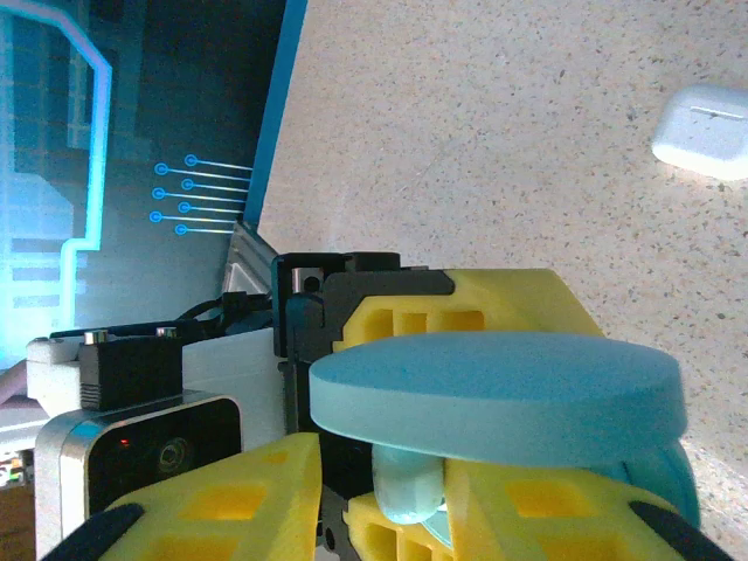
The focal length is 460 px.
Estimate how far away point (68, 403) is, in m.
0.115
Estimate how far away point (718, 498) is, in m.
0.267
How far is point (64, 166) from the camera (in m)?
0.585
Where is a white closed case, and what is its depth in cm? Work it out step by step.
Location: (704, 131)
Edge pixels: (699, 85), (699, 173)
Size in the image = 173 − 85 = 88 px
Physical size ≈ 4.8 cm
Depth = focal length × physical size / size in the image = 460 × 4.8 / 88 = 25.1 cm
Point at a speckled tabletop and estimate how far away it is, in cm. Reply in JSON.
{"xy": [492, 140], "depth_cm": 37.9}
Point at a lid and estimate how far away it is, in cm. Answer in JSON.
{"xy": [503, 397], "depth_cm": 5.7}
